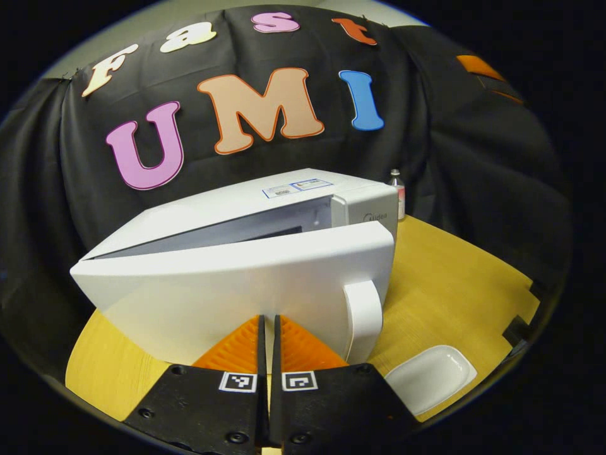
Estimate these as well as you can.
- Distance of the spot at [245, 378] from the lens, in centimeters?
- It's about 5.8 cm away.
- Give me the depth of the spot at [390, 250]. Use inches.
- That's 4.9 in.
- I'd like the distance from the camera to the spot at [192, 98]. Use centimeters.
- 41.4 cm or so.
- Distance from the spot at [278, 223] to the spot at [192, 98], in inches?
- About 22.4 in.
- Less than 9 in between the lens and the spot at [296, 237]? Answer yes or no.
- Yes
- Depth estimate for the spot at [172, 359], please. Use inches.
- Approximately 6.6 in.
